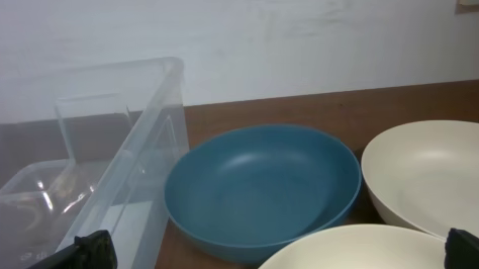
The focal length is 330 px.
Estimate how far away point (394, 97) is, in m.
0.58
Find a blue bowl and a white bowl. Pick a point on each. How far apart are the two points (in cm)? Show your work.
Blue bowl: at (263, 185), depth ≈ 39.4 cm
White bowl: at (463, 175), depth ≈ 37.7 cm
Gap in the image plane ≈ 23.2 cm
Depth gap = 39.4 - 37.7 = 1.7 cm
Straight-line distance = √(gap in the image plane² + depth gap²) = √(23.2² + 1.7²) = 23.3 cm
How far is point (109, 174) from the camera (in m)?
0.22
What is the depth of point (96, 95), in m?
0.44
